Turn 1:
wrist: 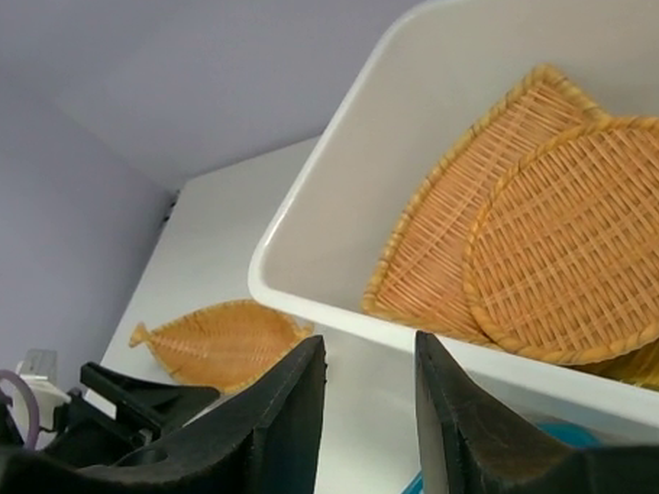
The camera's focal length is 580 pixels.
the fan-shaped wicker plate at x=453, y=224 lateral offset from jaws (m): right: 0.05
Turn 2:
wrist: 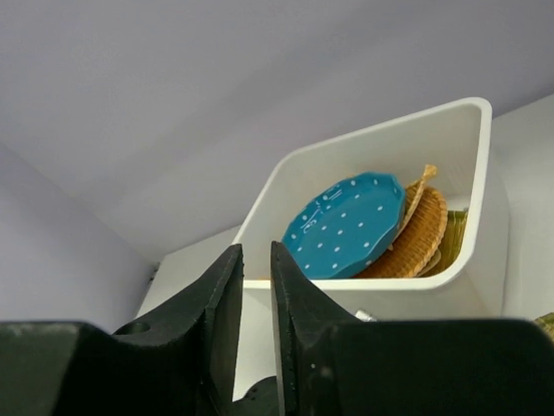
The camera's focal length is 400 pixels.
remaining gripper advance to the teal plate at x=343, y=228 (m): 0.23
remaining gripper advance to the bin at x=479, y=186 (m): 0.16
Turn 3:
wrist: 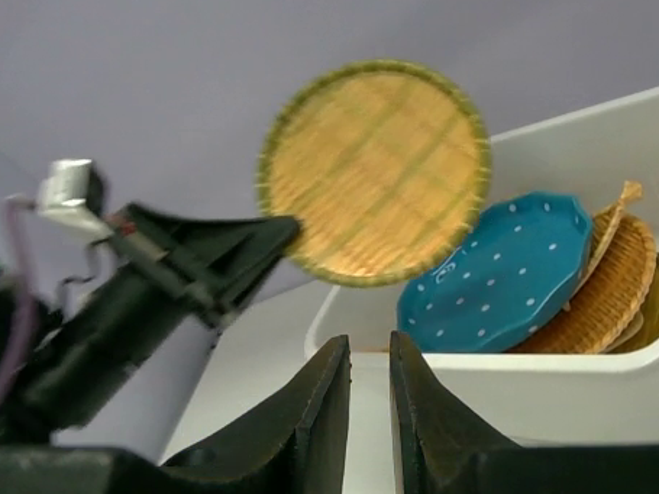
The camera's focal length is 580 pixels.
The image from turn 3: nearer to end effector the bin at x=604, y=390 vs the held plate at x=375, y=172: bin
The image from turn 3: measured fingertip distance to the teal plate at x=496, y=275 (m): 0.37
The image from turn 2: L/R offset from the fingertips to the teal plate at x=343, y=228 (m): right: 0.10
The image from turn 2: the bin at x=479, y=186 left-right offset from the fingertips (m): right: 0.20
